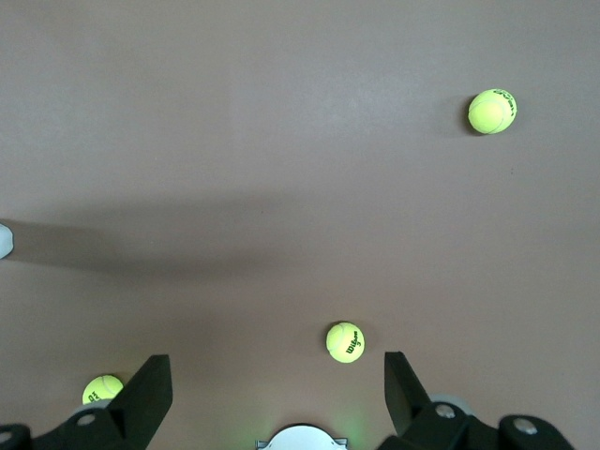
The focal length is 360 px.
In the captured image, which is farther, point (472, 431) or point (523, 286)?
point (523, 286)

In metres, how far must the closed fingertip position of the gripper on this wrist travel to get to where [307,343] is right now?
0.545

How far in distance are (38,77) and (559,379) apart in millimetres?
1074

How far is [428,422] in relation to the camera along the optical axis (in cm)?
10.2

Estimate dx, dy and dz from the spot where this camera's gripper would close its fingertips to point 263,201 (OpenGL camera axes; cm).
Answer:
(-5.5, 10.3, -45.7)

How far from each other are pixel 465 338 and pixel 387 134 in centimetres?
41.0

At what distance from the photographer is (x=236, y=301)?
66.3 centimetres

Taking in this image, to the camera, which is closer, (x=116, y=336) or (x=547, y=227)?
(x=547, y=227)

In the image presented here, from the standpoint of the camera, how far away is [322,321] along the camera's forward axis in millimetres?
673

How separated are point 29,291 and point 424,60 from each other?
79.4cm

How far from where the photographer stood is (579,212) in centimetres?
62.5

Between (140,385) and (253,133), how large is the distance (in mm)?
516

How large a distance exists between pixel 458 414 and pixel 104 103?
0.655m

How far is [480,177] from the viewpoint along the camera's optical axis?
612 millimetres

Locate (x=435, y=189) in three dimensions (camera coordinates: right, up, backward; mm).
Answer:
(227, 63, -617)

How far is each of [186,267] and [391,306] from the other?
1.244ft

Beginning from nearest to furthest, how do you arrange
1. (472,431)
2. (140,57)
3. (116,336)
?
(472,431) < (140,57) < (116,336)

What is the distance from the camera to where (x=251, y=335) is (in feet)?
2.228

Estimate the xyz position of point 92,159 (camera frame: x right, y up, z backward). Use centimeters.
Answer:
(-35.2, 11.2, -60.3)

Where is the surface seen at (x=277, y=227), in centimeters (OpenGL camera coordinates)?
(-4.2, -0.1, -63.2)

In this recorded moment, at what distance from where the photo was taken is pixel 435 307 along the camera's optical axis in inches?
26.26

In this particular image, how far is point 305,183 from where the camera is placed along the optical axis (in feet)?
2.015

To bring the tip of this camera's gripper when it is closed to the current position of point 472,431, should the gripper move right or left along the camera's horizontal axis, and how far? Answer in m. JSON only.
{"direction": "right", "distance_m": 0.059}

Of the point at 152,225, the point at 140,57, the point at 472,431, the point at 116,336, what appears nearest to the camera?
the point at 472,431

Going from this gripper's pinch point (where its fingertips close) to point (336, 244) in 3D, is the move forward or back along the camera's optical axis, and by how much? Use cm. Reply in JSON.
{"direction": "forward", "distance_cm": 47.5}

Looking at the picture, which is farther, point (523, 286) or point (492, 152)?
point (523, 286)

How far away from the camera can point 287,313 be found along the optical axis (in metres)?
0.669
